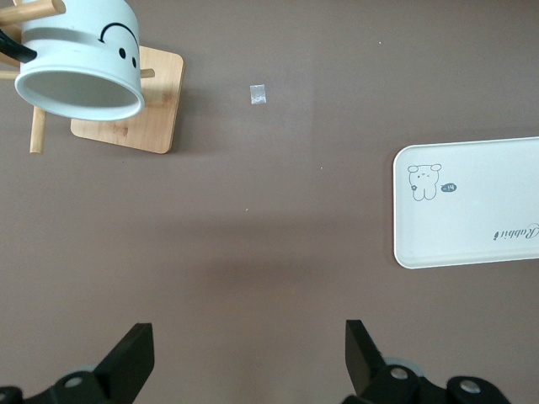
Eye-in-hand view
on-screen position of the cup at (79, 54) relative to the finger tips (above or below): above
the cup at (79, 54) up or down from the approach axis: up
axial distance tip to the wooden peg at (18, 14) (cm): 6.5
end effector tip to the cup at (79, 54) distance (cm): 23.4
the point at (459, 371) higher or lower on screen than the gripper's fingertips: lower
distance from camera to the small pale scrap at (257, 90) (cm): 53.5
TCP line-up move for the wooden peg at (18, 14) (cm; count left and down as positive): [15.6, -18.2]
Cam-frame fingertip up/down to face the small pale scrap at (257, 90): up
